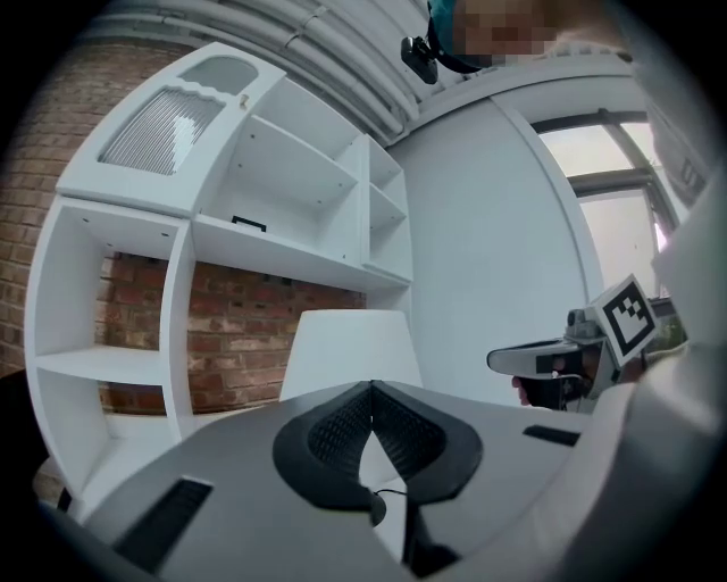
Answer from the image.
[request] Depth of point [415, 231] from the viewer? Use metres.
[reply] Approximately 1.067 m.
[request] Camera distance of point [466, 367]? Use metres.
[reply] About 0.760 m.
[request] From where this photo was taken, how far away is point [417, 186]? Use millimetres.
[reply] Around 1088 mm.
